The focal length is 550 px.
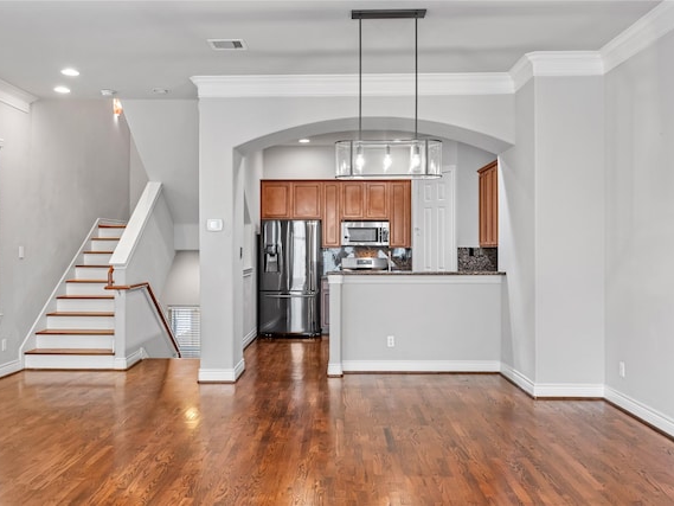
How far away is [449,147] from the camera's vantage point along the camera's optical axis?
748cm

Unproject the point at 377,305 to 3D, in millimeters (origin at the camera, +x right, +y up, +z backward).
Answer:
(406, -527, -5537)

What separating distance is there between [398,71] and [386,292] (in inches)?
83.1

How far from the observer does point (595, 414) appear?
13.6ft

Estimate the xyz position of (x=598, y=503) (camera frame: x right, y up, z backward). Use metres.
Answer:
(1.24, -1.19, -2.62)

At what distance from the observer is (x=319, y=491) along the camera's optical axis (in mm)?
2729

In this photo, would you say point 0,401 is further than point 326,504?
Yes

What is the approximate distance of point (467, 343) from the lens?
18.1ft

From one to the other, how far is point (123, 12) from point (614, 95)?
3.68 metres

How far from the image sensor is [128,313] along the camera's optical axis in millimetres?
5806

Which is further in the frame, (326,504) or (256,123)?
(256,123)

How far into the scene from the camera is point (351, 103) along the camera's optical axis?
16.6 ft

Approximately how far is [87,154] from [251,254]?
8.24ft

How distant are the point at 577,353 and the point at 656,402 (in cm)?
85

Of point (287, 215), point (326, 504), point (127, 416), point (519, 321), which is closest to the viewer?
point (326, 504)

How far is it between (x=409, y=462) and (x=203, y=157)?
11.0 ft

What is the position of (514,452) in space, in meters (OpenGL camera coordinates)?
(1.07, -1.20, -3.31)

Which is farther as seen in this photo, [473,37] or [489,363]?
[489,363]

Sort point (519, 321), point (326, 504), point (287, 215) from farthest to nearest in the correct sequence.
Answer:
point (287, 215) → point (519, 321) → point (326, 504)

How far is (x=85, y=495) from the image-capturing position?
2653 mm

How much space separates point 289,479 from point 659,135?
10.6ft

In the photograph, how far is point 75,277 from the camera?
6.73 metres

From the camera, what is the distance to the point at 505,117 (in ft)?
16.6
